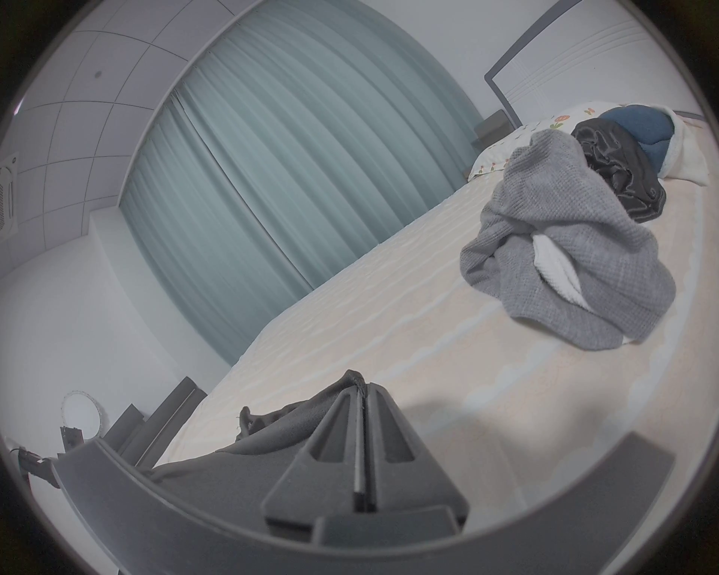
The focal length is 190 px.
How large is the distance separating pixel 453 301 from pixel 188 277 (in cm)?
222.7

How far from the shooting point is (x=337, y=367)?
28.0cm

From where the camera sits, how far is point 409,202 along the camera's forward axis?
1142 millimetres

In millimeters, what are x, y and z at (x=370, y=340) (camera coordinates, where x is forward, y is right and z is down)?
(285, 18, 80)

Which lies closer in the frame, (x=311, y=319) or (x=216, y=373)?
(x=311, y=319)

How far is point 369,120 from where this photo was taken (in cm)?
96.5

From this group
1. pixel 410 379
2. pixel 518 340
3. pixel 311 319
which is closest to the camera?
pixel 518 340

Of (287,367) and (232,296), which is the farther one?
(232,296)

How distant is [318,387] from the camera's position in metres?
0.264

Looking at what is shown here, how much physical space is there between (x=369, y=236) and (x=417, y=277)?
920 mm

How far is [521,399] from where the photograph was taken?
94mm

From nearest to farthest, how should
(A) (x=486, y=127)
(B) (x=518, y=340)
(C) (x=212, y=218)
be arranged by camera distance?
1. (B) (x=518, y=340)
2. (A) (x=486, y=127)
3. (C) (x=212, y=218)

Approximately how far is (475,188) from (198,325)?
2637 mm

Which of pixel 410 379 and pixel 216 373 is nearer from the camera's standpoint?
pixel 410 379

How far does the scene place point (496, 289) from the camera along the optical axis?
0.179 metres

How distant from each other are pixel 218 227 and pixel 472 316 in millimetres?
1747

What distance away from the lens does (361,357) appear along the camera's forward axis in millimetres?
263

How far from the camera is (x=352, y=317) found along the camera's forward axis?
1.318 ft

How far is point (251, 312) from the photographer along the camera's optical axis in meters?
1.626

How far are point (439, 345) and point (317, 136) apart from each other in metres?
1.308

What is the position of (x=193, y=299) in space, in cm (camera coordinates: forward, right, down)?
(164.0, -170.7, 12.8)

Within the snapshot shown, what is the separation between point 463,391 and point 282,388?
315 millimetres

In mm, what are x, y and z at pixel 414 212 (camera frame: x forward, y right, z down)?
(1165, 356, -473)
